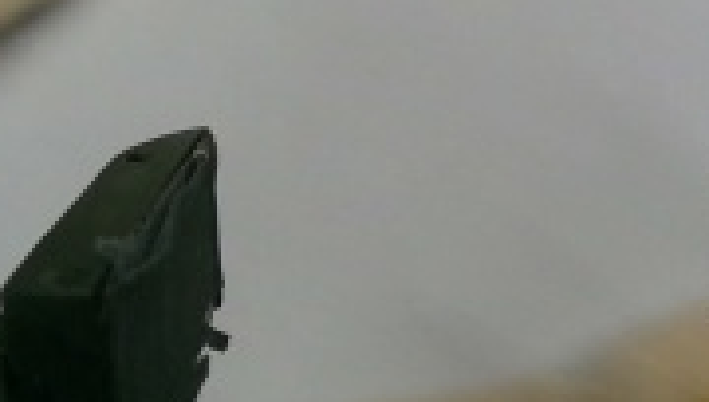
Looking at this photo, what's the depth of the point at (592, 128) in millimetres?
174 mm
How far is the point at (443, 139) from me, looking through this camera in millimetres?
174 mm
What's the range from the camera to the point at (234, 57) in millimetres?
184 mm
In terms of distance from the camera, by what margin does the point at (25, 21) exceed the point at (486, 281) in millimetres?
30 mm
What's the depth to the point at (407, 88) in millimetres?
180 mm
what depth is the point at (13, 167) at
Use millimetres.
173 mm
